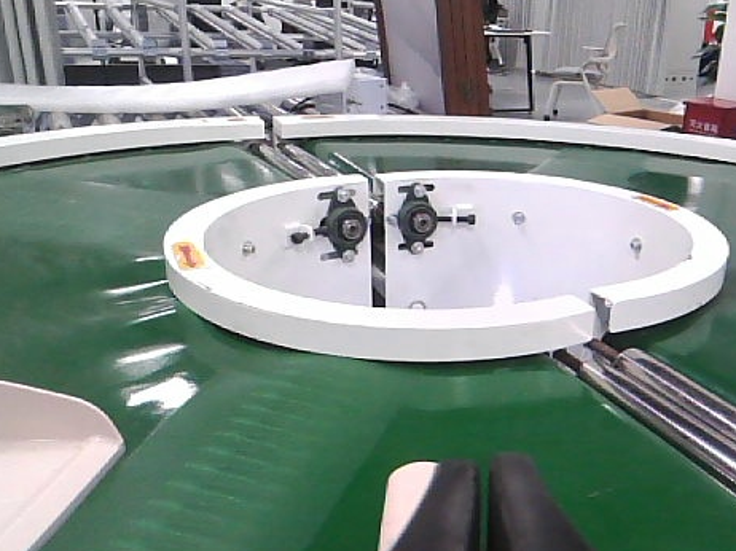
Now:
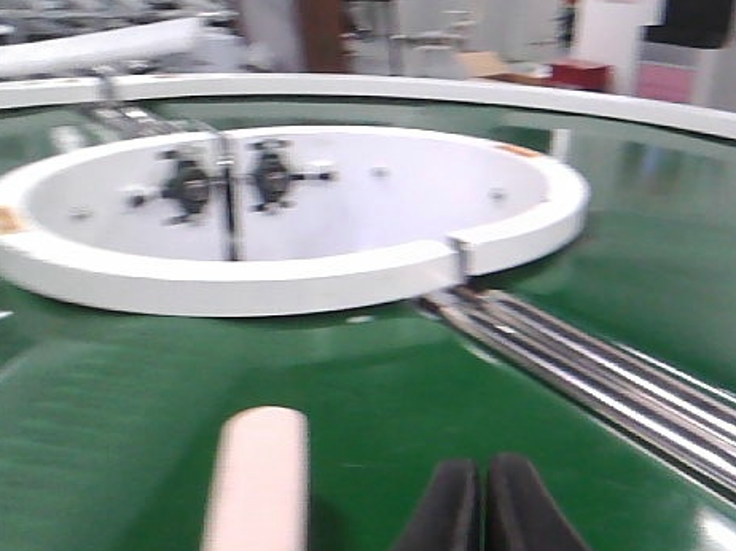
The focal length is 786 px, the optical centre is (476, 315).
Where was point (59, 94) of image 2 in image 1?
[228, 132]
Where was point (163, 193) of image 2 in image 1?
[320, 231]
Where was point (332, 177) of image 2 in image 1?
[474, 220]
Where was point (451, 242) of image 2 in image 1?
[592, 299]
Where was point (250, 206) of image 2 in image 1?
[398, 245]
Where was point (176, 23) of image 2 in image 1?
[330, 64]
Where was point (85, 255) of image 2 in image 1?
[259, 295]
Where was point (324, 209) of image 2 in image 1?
[465, 251]
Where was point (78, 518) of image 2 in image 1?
[253, 545]
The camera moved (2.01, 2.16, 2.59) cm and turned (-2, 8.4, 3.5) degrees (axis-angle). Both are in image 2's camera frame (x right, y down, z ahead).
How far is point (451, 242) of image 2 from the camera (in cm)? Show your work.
Same point in image 1: (592, 299)
Lens distortion: small
Corrected for the turn = (592, 299) rotated by (2, -8.4, -3.5) degrees = (474, 268)
Shift in y = 268 - 242 = 26 px
Pixels from centre = 268 - 315 = -47 px
Depth = (focal length * move down - pixels from centre * move ahead) / shift = (786 * 2.16 - (-47) * 2.59) / 26 = (1697.76 - (-121.73)) / 26 = 1819.49 / 26 = 70.0 cm
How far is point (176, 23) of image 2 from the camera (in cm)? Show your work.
Same point in image 1: (330, 64)
Lens distortion: small
Corrected for the turn = (330, 64) rotated by (2, -8.4, -3.5) degrees = (187, 36)
Shift in y = 36 - 23 = 13 px
Pixels from centre = 36 - 315 = -279 px
Depth = (focal length * move down - pixels from centre * move ahead) / shift = (786 * 2.16 - (-279) * 2.59) / 13 = (1697.76 - (-722.61)) / 13 = 2420.37 / 13 = 186.2 cm
